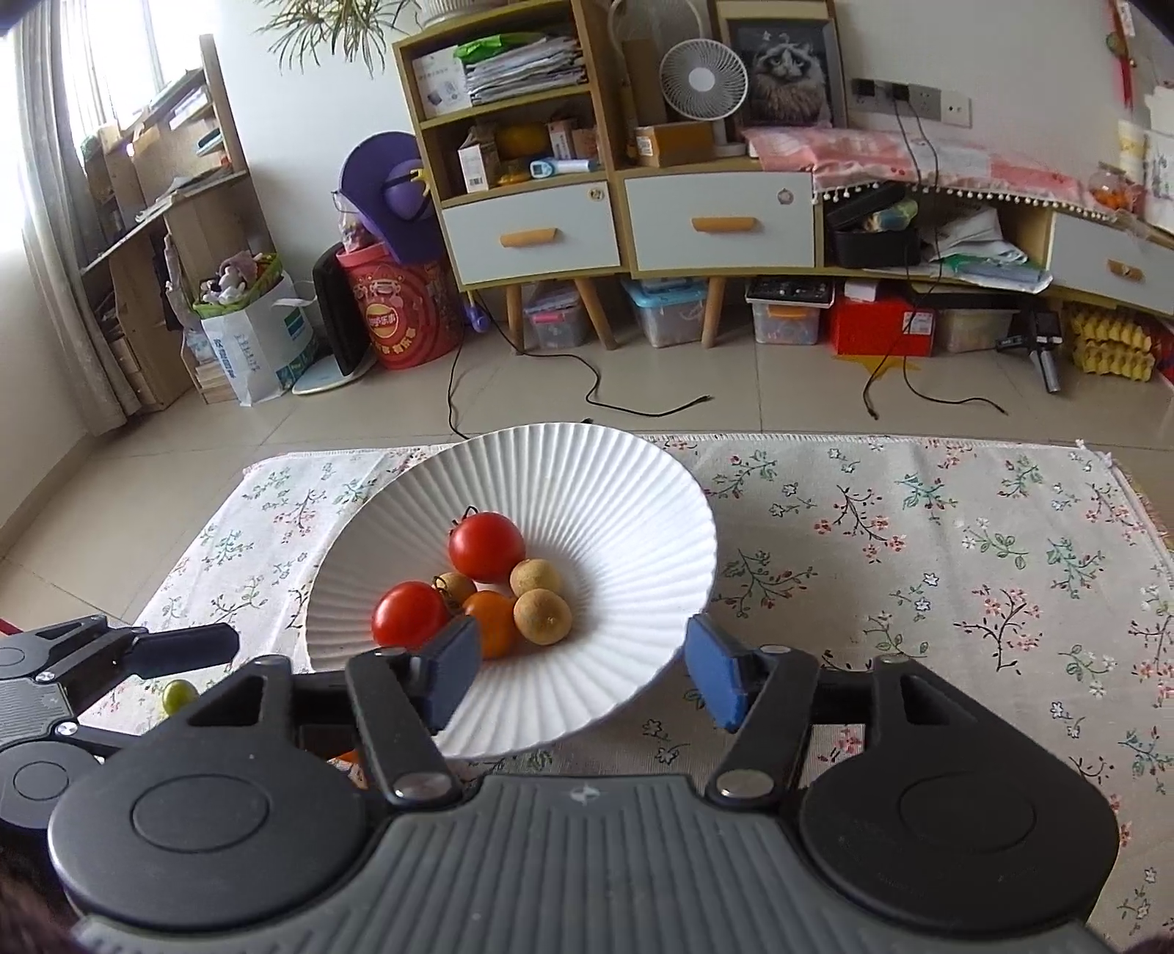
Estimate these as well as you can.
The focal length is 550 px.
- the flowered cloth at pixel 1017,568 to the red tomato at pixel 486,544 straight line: 29.8 cm
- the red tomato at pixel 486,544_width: 3.8 cm
